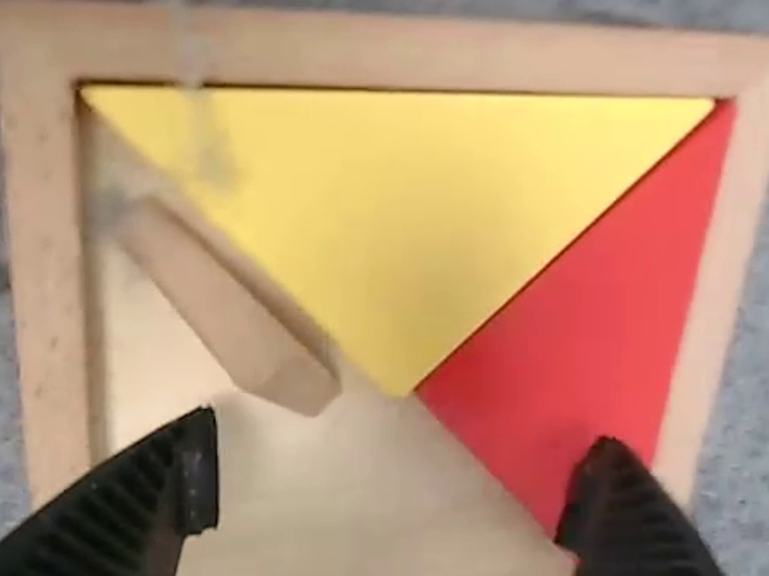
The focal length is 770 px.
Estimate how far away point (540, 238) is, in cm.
12.5
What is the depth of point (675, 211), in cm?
12.7
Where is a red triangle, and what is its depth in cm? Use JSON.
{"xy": [569, 366], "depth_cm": 13.3}
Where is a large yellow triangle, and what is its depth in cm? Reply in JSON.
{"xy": [400, 211], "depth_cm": 11.9}
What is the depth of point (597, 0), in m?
0.125
